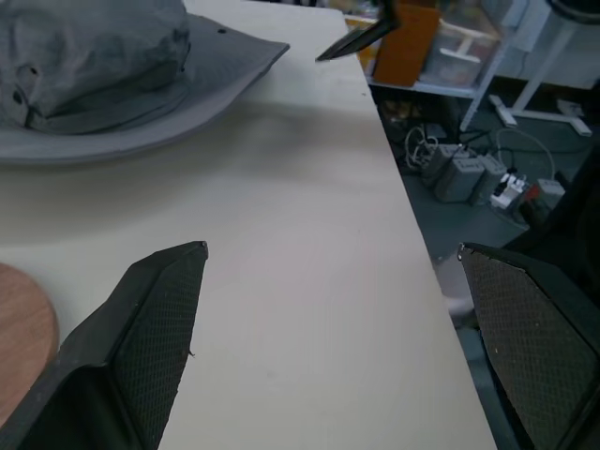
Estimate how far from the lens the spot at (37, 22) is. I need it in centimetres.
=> About 30.2 centimetres from the camera.
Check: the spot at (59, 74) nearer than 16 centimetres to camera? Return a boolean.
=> false
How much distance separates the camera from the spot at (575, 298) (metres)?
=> I'd estimate 0.067 metres.
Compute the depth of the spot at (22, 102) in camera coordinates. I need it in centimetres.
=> It's about 32.9 centimetres away.
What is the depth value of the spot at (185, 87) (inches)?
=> About 16.0 inches.
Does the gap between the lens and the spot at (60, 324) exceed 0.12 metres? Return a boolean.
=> true
